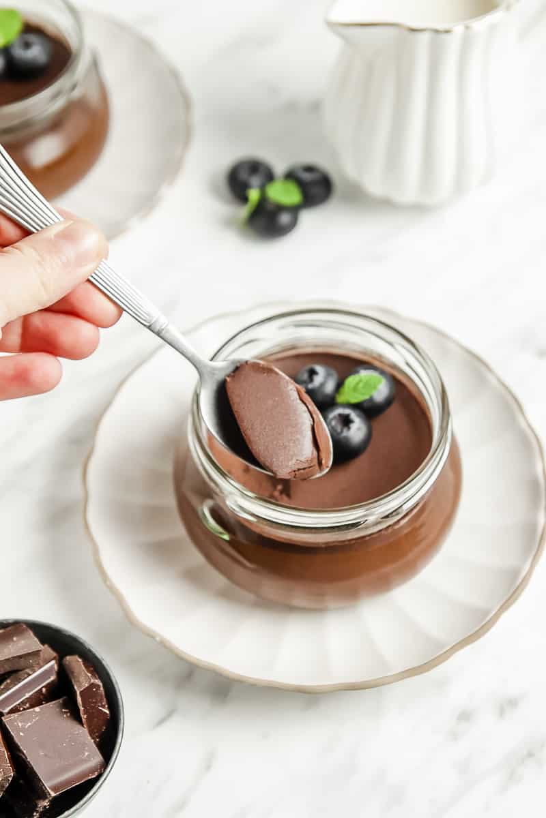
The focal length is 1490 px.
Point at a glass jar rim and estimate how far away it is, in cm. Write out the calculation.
Location: (340, 514)
Edge pixels: (200, 470), (448, 418)
Size in pixels = sqrt((448 - 200)^2 + (470 - 418)^2) = 253 px
Real size ≈ 7.5 cm
Depth = focal length * real size / size in pixels = 1490 * 7.5 / 253 = 44.2 cm
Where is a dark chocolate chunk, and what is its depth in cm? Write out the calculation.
Location: (87, 695)
Edge pixels: (74, 656), (102, 735)
Size in pixels = sqrt((102 - 74)^2 + (735 - 656)^2) = 84 px
Real size ≈ 2.4 cm
Depth = focal length * real size / size in pixels = 1490 * 2.4 / 84 = 42.6 cm
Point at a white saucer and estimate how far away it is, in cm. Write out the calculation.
Location: (132, 129)
Edge pixels: (124, 229), (138, 33)
Size in pixels = sqrt((138 - 124)^2 + (229 - 33)^2) = 196 px
Real size ≈ 7.8 cm
Depth = focal length * real size / size in pixels = 1490 * 7.8 / 196 = 59.3 cm
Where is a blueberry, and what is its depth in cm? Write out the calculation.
Location: (347, 431)
Edge pixels: (340, 403), (353, 457)
Size in pixels = sqrt((353 - 340)^2 + (457 - 403)^2) = 56 px
Real size ≈ 1.6 cm
Depth = focal length * real size / size in pixels = 1490 * 1.6 / 56 = 42.6 cm
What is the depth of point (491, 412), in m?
0.49
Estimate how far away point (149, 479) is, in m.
0.49
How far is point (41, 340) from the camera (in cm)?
49.1
